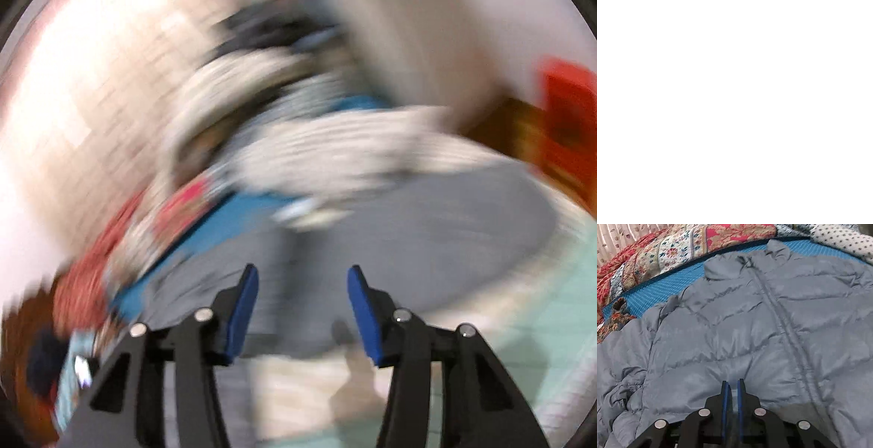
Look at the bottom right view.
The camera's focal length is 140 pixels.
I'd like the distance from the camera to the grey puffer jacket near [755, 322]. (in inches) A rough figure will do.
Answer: ~6 in
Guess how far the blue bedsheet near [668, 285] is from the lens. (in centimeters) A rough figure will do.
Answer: ~36 cm
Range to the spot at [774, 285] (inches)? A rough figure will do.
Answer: ~7 in
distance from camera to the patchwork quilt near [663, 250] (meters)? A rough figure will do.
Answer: ~0.40 m
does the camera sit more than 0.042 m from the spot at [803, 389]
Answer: yes
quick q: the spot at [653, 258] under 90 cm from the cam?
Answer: yes
